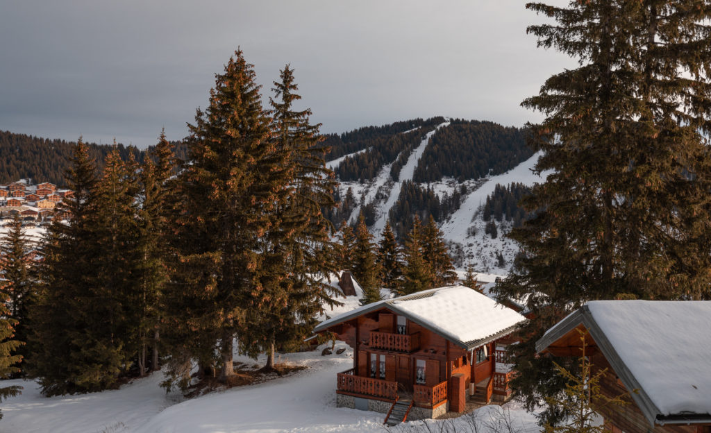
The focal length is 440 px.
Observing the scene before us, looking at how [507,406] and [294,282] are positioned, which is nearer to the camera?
[507,406]

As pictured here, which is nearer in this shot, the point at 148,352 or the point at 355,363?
the point at 355,363

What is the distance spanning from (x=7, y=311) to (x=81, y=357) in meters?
7.90

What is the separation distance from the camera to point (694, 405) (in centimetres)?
536

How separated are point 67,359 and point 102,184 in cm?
1097

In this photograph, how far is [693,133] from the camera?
13141 millimetres

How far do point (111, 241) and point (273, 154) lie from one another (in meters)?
12.4

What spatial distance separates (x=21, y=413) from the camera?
22656mm

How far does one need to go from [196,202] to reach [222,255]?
3146mm

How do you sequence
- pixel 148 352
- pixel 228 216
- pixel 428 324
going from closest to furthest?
pixel 428 324
pixel 228 216
pixel 148 352

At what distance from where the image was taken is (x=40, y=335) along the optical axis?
26859mm

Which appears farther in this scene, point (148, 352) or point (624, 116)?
point (148, 352)

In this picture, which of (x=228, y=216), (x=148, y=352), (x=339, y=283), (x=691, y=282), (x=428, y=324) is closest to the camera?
(x=691, y=282)

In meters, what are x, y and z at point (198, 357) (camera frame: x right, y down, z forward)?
(-8.11, 7.32, 23.00)

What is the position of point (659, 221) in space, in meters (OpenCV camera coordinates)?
(9.25, 0.14, 13.52)

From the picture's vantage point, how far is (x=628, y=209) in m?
13.4

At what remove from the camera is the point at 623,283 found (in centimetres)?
1334

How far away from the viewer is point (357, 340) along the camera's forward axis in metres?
22.8

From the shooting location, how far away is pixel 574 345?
927 cm

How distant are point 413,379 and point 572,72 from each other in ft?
49.8

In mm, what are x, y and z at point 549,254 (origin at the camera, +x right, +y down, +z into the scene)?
(6109, 1191, 13969)

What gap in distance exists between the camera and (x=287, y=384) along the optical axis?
24.4 m

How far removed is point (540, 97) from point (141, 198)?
27280mm
